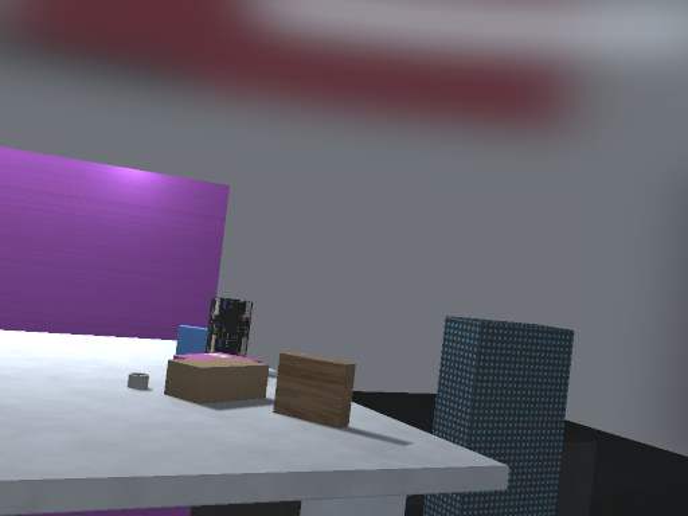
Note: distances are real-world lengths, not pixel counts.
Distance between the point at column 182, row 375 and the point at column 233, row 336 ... 13.4 in
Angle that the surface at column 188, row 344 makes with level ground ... 90°
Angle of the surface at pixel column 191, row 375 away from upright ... 0°
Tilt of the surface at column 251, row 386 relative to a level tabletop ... 90°
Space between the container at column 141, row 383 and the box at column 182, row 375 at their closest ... 1.7 in
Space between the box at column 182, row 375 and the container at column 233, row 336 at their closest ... 8.1 in
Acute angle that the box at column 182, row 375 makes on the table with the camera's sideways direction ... 53°
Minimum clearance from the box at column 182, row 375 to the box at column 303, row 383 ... 3.3 in
